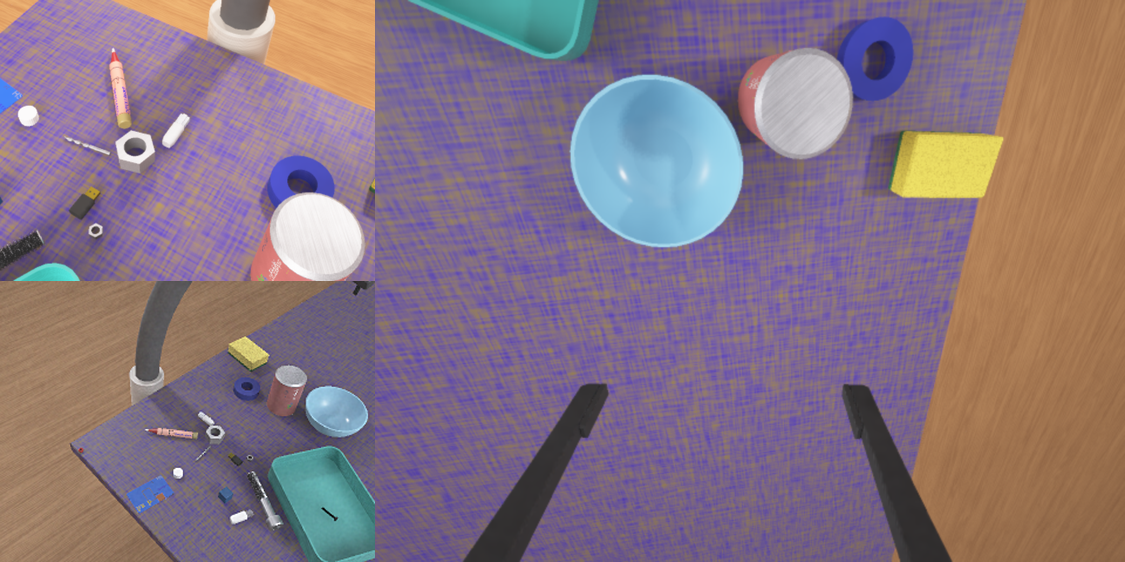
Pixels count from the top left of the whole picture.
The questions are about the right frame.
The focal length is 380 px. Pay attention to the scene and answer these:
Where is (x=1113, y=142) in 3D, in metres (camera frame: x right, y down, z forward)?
(1.117, -0.428, 1.160)

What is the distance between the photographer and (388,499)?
0.54 metres

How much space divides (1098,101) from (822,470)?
130.3 centimetres

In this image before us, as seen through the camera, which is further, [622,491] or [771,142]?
[622,491]

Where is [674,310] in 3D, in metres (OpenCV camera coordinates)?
(-0.093, 0.037, 0.465)

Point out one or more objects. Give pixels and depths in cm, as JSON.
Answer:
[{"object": "bowl", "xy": [656, 160], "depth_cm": 37.6}, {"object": "sponge", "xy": [944, 164], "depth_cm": 39.0}, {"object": "can", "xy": [797, 102], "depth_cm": 27.1}]

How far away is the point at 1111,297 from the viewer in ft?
4.84

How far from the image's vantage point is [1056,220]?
1.27 metres

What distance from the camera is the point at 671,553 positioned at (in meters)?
0.72

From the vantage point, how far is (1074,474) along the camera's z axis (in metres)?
2.09

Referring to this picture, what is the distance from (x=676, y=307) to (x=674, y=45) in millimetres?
275

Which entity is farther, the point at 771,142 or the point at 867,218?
the point at 867,218

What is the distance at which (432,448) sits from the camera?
51.2 centimetres

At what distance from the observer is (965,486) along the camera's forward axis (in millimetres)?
1977

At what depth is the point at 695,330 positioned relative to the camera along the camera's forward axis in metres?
0.48

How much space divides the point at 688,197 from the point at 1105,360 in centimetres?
210.4

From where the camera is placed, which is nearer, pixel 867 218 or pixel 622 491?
pixel 867 218

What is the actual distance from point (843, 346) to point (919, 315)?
11.4cm
